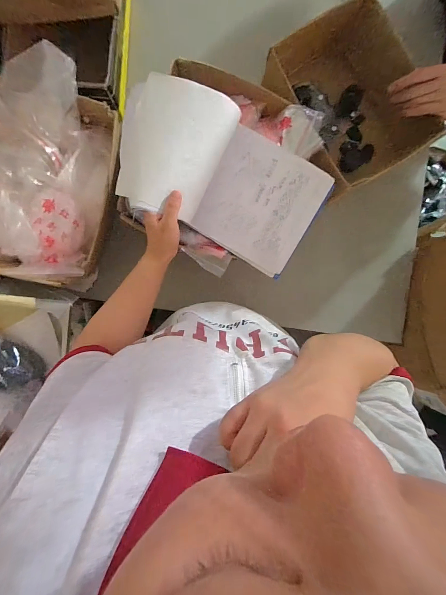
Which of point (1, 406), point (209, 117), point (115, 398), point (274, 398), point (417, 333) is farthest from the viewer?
point (417, 333)

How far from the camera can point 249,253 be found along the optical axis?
0.509 meters

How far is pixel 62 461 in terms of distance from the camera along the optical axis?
7.82 inches

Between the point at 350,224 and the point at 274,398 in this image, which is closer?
the point at 274,398

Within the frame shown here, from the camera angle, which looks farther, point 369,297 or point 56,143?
point 369,297

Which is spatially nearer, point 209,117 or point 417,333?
point 209,117

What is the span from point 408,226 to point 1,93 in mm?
875

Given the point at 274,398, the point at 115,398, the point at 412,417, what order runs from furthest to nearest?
the point at 412,417 > the point at 115,398 > the point at 274,398

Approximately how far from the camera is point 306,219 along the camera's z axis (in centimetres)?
51.0

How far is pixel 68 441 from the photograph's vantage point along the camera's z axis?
0.211 metres

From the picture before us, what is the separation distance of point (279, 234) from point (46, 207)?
1.475 feet

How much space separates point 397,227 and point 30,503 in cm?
79.0

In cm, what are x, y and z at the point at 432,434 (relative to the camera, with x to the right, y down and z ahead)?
(94.8, 61.9, 121.6)

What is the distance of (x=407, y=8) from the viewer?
0.677 metres

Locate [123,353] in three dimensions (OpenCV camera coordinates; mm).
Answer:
(-126, 71, 340)

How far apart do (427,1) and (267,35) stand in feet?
1.256

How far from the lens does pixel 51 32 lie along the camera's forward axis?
19.46 inches

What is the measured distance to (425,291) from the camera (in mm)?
624

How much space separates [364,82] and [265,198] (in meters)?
0.381

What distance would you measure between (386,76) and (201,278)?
1.892 feet

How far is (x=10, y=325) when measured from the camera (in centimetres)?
53.5

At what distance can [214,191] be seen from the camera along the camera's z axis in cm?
50.8

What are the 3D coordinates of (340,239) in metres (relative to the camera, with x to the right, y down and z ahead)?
(0.300, -0.148, 0.683)
